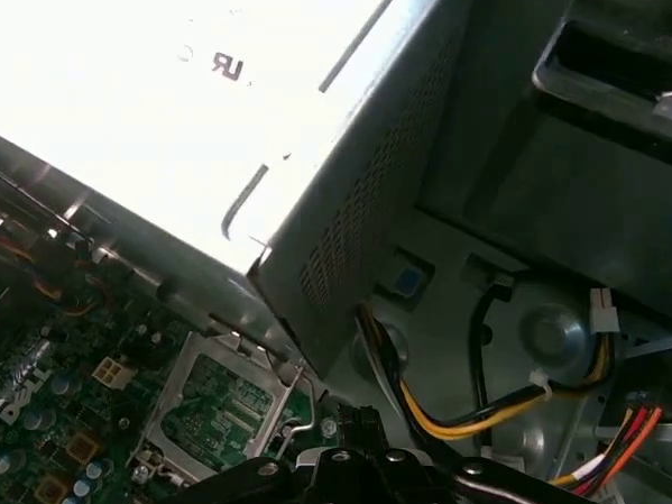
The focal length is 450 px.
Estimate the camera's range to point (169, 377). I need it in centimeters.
Point (169, 377) sits about 19.4 cm away.

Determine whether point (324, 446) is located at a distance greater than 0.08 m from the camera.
Yep.

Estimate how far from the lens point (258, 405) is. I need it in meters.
Depth: 0.188 m.

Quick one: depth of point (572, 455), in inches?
The depth is 7.2 in.

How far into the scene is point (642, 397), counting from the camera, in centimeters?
Around 14.4 cm.

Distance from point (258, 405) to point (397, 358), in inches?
It comes to 2.5 in.

